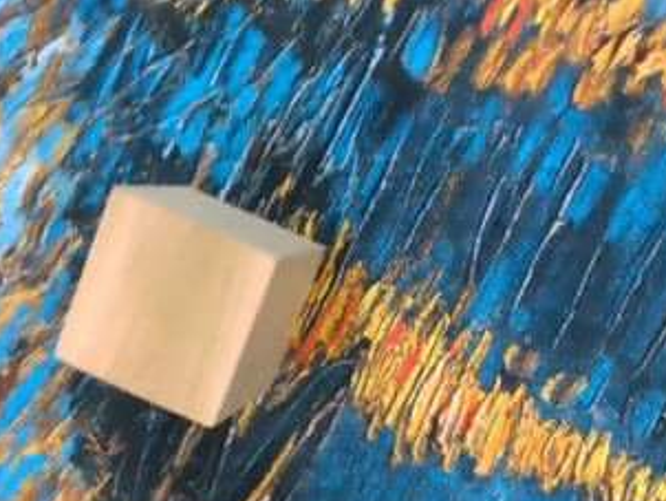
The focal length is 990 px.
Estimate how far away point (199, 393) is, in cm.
32.4
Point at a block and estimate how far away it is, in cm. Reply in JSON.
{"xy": [197, 272], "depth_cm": 32.0}
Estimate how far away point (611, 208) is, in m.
0.36
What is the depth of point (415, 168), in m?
0.37
